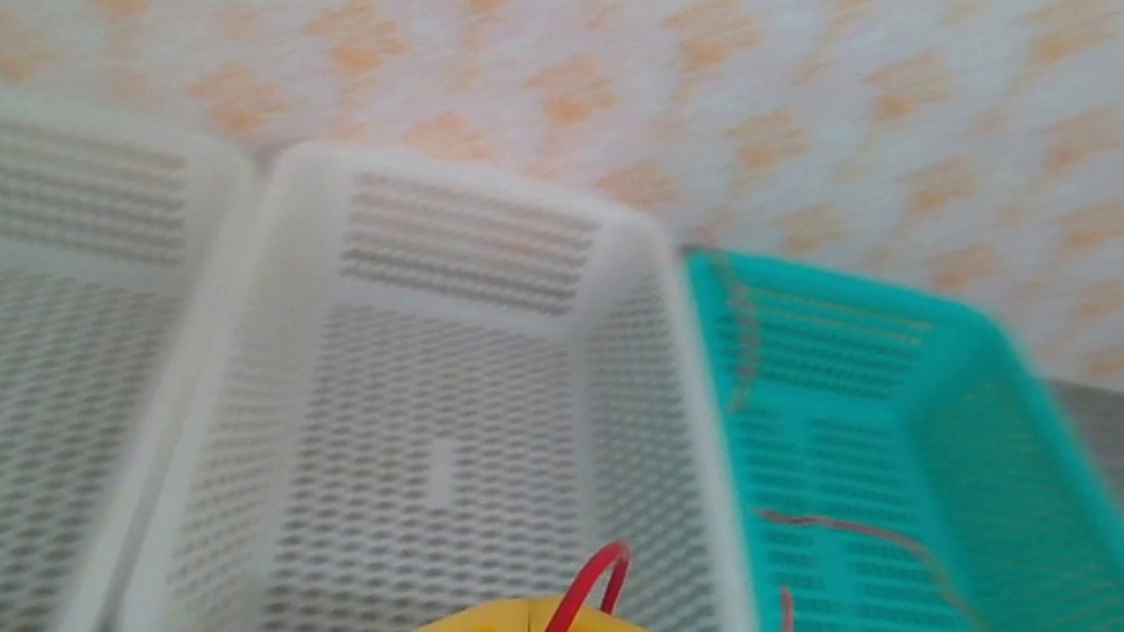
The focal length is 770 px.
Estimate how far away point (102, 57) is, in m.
0.487
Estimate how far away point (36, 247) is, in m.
0.488
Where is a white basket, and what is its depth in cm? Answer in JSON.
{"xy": [452, 394], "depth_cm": 51.4}
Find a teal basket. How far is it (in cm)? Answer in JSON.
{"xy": [894, 413], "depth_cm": 61.1}
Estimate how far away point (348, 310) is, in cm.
53.9
